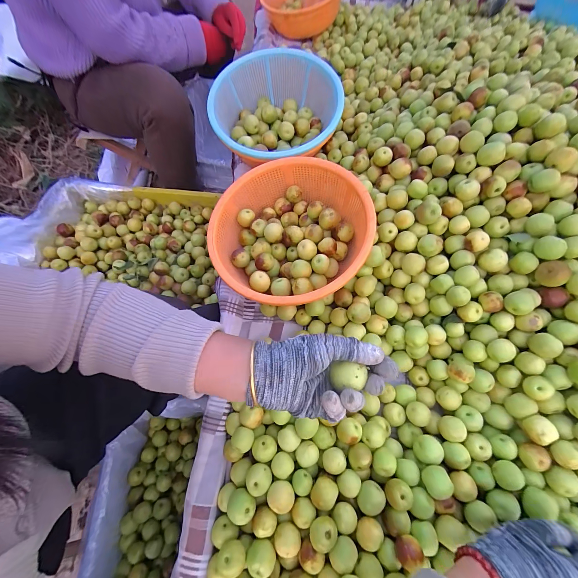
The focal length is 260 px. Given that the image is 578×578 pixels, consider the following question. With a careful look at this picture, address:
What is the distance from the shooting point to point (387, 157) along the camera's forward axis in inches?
19.46

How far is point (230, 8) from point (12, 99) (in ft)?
4.898

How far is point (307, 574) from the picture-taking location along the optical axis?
0.312m

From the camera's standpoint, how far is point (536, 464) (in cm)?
34.0

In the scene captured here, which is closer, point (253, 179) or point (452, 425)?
point (452, 425)

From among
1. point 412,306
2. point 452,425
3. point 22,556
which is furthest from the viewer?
point 412,306

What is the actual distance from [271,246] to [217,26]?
802 millimetres

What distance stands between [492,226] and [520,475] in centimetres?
35.5

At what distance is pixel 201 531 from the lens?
0.339m

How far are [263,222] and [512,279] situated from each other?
1.336 feet

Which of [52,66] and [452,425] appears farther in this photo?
[52,66]

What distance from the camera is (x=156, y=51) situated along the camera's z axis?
672 millimetres

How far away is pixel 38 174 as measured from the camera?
1.216 meters

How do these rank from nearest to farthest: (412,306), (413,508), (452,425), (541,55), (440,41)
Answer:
(413,508)
(452,425)
(412,306)
(541,55)
(440,41)

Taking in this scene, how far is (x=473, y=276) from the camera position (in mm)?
408

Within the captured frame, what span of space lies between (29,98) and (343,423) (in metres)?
2.085

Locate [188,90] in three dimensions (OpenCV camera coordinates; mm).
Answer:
(-404, -797, 1063)

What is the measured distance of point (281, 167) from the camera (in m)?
0.482

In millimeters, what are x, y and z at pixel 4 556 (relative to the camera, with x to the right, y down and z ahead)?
(-182, 171, 169)

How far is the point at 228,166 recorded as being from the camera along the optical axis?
840 mm

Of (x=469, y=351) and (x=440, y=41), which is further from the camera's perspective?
(x=440, y=41)

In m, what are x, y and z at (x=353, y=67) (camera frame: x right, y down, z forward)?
(0.184, -0.634, 0.759)

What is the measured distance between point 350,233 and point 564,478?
0.434 m
